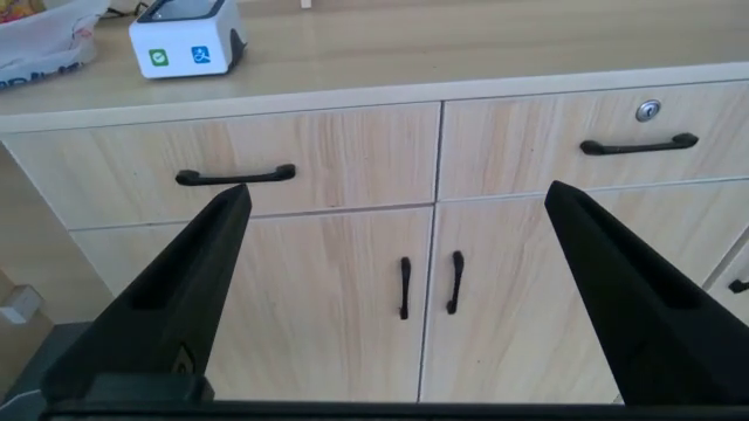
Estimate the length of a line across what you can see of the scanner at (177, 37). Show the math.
Physical span ≈ 12.6 cm
Endpoints: (132, 41), (245, 33)
Apparent span = √((245 - 132)² + (41 - 33)²) = 113 px
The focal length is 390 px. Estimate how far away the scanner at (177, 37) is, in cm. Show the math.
Depth = focal length × physical span / apparent span = 390 × 12.6 / 113 = 43.5 cm
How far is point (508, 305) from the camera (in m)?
0.67
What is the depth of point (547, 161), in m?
0.47
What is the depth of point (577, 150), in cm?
46.1
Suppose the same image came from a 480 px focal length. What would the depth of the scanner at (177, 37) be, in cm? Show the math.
Depth = focal length × physical span / apparent span = 480 × 12.6 / 113 = 53.5 cm
